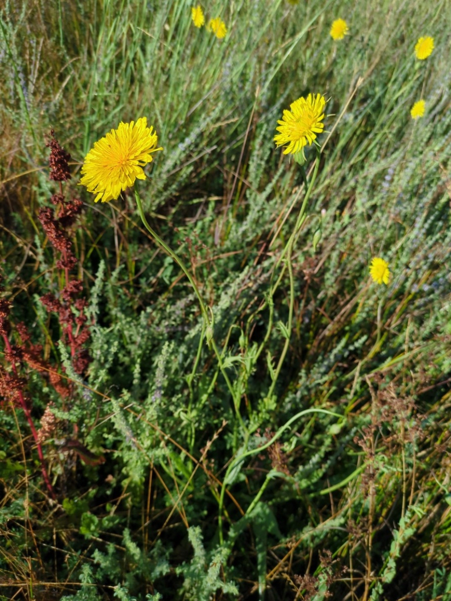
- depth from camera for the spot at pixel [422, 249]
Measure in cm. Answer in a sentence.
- It's about 46.1 cm away.
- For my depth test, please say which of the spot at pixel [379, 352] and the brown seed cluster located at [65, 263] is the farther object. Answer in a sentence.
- It would be the spot at pixel [379, 352].
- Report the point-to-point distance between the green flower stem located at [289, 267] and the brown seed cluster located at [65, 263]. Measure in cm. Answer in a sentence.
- They're about 14.1 cm apart.
